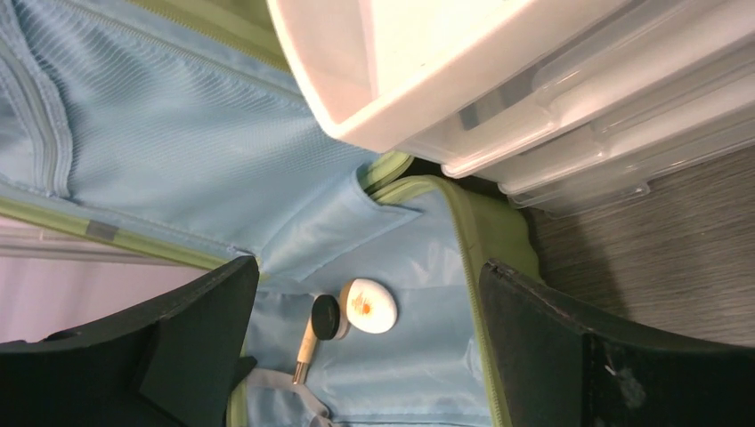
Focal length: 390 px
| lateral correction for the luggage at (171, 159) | left |
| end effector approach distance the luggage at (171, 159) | 7.5in |
